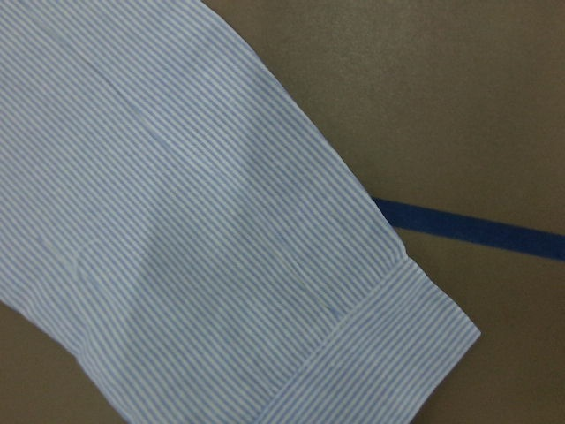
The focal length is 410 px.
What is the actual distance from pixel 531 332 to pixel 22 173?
215 mm

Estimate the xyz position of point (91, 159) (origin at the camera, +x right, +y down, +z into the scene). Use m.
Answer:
(-0.079, -0.021, 0.169)

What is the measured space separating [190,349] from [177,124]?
9.0 centimetres

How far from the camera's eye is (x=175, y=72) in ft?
0.552

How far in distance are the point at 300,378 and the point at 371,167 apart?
87 millimetres

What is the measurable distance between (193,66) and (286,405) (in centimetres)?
13.9

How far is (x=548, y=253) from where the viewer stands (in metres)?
0.159

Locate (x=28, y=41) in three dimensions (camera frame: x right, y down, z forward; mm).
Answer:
(-109, -72, 173)

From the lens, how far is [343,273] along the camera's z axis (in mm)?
161

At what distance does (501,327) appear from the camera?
16.0cm

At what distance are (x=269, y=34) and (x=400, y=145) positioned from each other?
70mm

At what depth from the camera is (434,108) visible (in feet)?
0.536

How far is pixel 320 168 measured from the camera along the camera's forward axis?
6.40 inches

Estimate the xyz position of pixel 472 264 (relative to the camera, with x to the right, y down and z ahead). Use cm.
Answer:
(7.5, 2.1, 16.1)

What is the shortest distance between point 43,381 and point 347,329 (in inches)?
5.02

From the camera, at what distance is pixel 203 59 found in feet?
0.549

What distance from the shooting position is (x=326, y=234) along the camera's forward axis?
0.530ft

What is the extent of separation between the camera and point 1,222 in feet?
0.557
